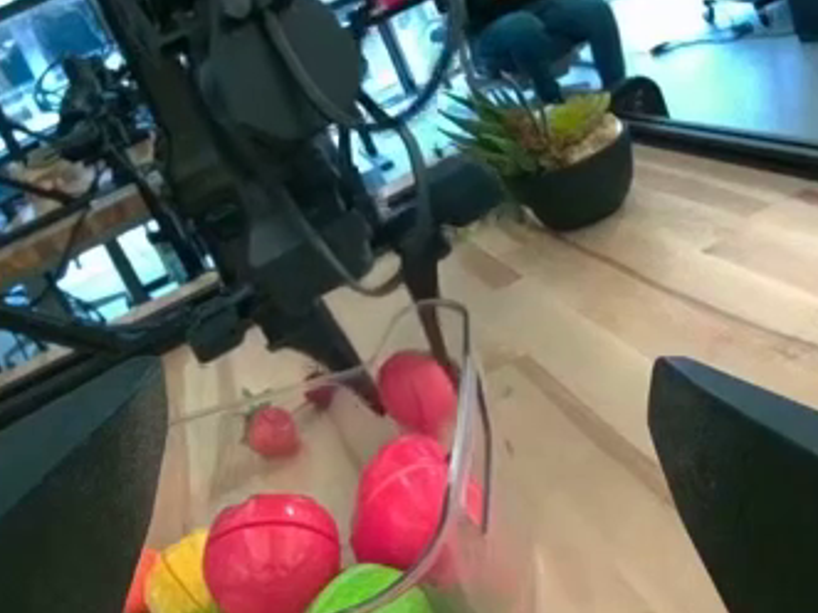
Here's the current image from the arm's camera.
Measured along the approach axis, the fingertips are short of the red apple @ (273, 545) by 154 mm.
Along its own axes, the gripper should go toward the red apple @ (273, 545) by 42 mm left and 156 mm down.
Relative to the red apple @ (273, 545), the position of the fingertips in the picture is higher.
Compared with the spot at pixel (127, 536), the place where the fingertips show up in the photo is higher.
